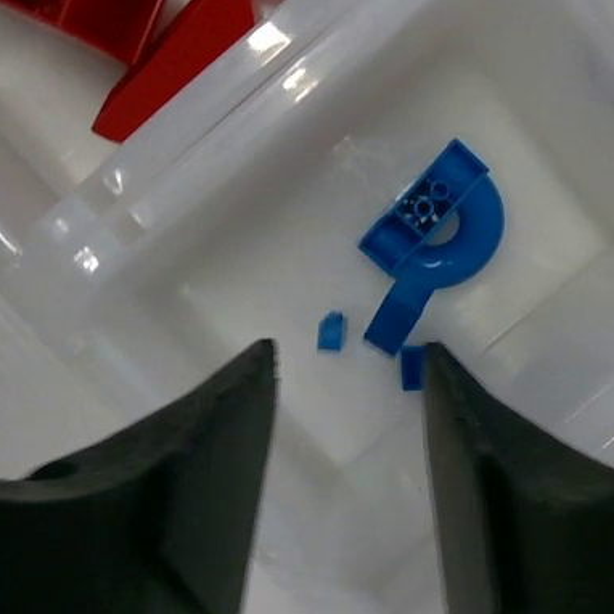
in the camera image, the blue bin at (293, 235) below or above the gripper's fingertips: above
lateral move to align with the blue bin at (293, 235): 2 centimetres to the left
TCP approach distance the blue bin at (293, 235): 7 centimetres
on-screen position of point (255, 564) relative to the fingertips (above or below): below
